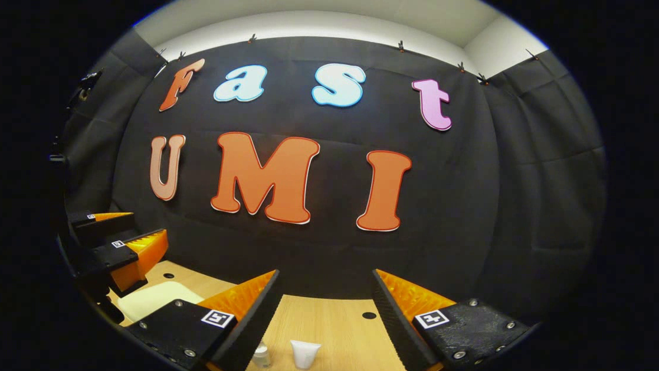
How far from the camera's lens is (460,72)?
642mm

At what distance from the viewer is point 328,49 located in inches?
23.75

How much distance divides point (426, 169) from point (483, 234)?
18.51 inches

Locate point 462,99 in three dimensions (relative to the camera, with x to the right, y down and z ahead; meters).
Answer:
(0.629, -0.464, 0.636)

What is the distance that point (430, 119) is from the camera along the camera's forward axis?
62.0 centimetres

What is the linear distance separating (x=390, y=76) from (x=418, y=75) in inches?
5.80

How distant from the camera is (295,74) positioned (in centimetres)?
59.4

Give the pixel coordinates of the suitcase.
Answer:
(150, 300)

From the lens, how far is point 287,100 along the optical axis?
589mm

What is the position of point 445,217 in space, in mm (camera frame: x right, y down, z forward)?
(452, 135, 625)

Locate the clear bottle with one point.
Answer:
[261, 354]

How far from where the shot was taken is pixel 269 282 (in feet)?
0.37

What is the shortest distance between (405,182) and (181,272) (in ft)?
3.35

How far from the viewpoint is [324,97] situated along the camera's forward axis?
1.956ft

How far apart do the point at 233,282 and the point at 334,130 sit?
29.88 inches

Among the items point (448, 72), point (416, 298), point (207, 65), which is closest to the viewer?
point (416, 298)

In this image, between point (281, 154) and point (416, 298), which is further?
point (281, 154)

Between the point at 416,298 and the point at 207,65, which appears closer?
the point at 416,298

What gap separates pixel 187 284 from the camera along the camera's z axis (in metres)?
0.49
